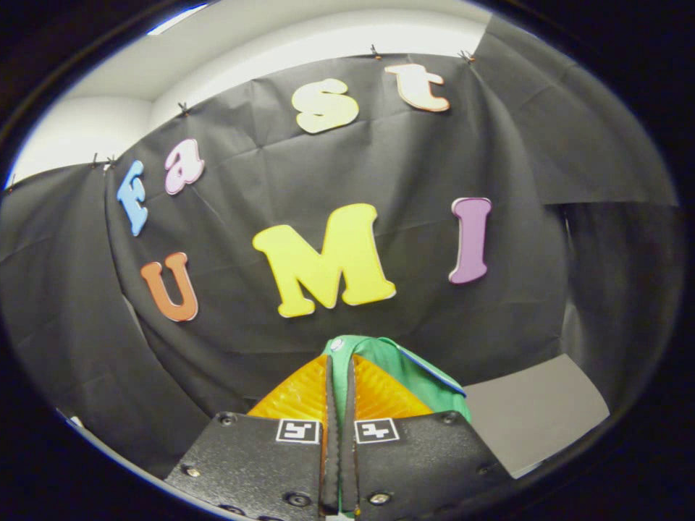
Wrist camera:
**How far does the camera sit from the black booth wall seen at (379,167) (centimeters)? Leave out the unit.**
59.3

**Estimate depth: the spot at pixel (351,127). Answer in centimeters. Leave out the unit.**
57.4

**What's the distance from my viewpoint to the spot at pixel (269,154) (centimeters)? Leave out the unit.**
60.6

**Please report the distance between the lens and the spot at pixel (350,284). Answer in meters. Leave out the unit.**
0.664

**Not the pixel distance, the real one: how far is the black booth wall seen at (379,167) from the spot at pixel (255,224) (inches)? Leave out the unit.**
15.9

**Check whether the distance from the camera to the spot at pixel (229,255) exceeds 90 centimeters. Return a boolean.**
false

